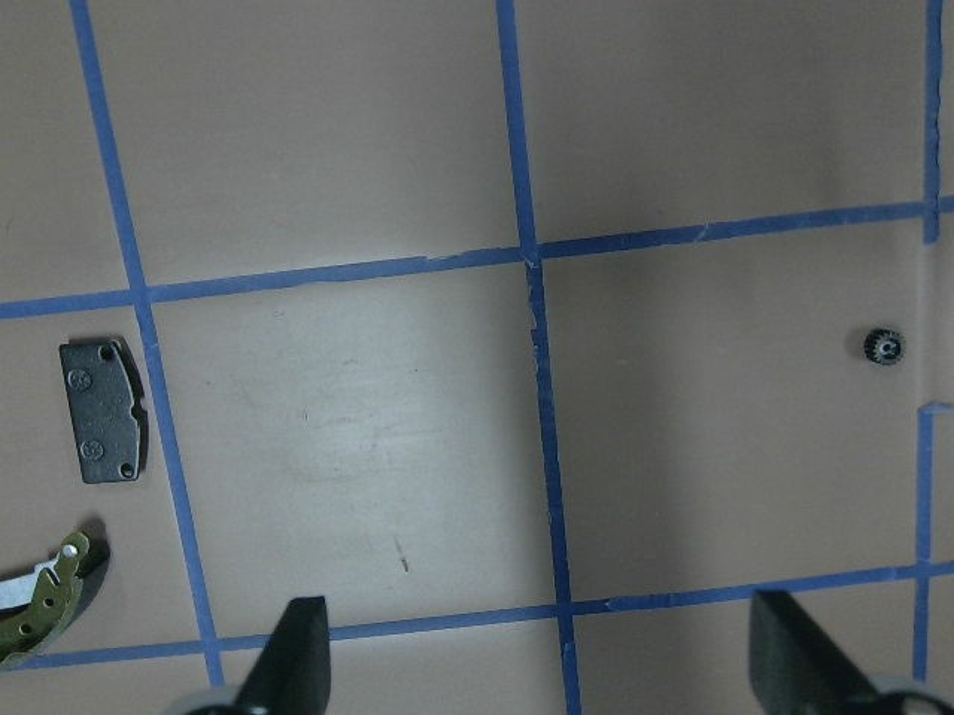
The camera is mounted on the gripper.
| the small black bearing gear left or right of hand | Right |
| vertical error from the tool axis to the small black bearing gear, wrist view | Up 4 centimetres |
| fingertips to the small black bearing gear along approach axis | 27 centimetres |
